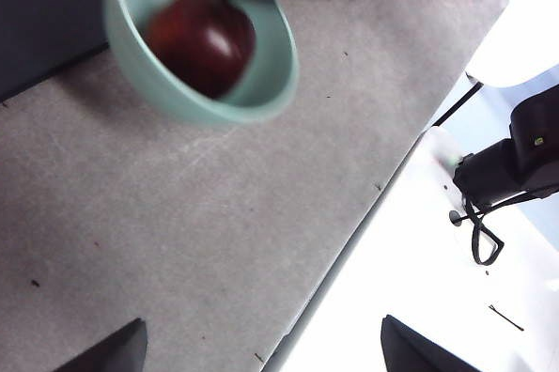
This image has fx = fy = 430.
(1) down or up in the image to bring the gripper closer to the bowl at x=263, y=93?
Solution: up
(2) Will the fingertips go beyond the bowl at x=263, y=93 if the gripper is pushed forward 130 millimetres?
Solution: nope
